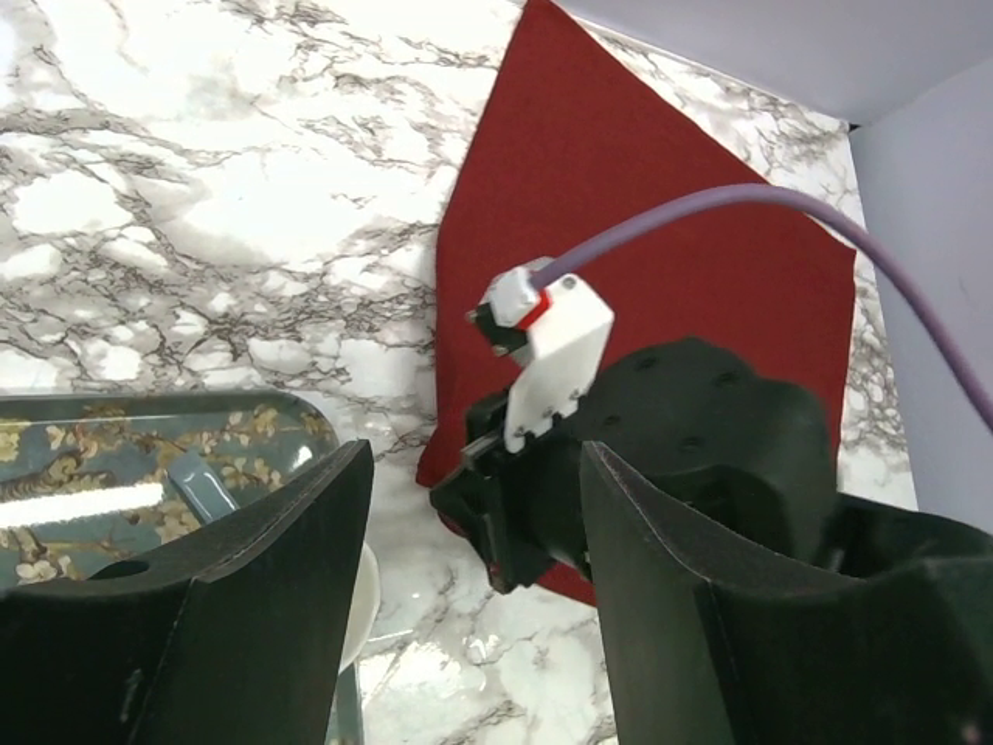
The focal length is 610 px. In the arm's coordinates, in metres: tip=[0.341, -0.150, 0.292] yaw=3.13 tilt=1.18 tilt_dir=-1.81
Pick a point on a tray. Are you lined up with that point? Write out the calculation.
Tray: pixel (70, 449)
Going straight down, the gripper lands at: (281, 504)
Gap right in the picture ~ -0.114 m
Gap up in the picture ~ 0.027 m
Picture right, in the arm's axes = (cos(yaw), sin(yaw)) = (cos(3.13), sin(3.13)) = (-1.000, 0.012)
Picture up, in the arm's axes = (-sin(yaw), cos(yaw)) = (-0.012, -1.000)
Move = gap right * picture right + gap up * picture up = -0.114 * (-1.000, 0.012) + 0.027 * (-0.012, -1.000) = (0.114, -0.028) m
Target = tip + move = (0.341, -0.150) + (0.114, -0.028) = (0.455, -0.178) m
Length of the move = sqrt(0.114**2 + (-0.028)**2) = 0.117 m
Lined up (within 0.02 m)? 0.117 >= 0.02, so no
